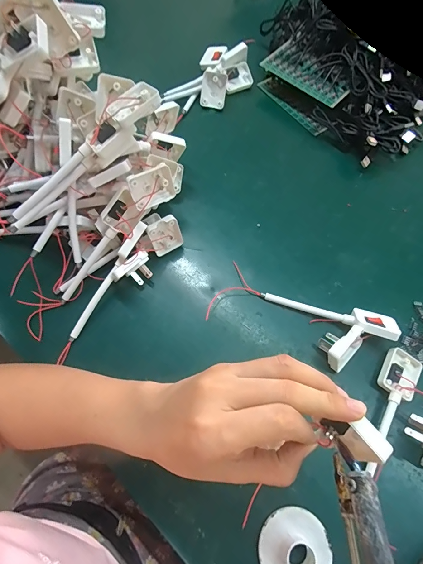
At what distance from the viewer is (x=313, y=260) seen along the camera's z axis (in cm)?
40.4

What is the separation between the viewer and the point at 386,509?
0.303 meters

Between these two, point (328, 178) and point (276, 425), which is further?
point (328, 178)

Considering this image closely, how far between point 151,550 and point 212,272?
32.7cm

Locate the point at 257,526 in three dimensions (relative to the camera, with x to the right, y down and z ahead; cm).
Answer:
(4.3, 22.9, 29.4)

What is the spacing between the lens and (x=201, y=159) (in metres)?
0.467

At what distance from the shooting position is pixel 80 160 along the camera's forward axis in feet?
1.042

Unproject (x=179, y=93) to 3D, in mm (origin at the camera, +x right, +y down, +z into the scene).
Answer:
(-51, -296, 493)

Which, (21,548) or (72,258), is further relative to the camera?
(72,258)

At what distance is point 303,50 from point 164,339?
1.577 feet

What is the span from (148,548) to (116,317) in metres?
0.264

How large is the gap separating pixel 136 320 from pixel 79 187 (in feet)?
0.536

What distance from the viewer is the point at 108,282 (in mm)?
365

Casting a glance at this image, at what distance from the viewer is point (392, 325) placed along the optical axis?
1.133 ft

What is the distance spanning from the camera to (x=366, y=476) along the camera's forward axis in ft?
0.544

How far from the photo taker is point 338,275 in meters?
0.398

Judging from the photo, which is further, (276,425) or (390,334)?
(390,334)

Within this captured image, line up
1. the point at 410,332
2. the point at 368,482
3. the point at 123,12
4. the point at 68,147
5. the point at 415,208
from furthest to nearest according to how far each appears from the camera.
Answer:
1. the point at 123,12
2. the point at 415,208
3. the point at 410,332
4. the point at 68,147
5. the point at 368,482

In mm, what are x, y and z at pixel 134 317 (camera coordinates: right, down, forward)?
(-92, 42, 376)

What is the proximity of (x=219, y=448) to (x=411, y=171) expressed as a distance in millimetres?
486

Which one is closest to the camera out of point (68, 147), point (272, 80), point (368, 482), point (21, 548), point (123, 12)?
point (368, 482)

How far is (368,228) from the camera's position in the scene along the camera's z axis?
419 mm
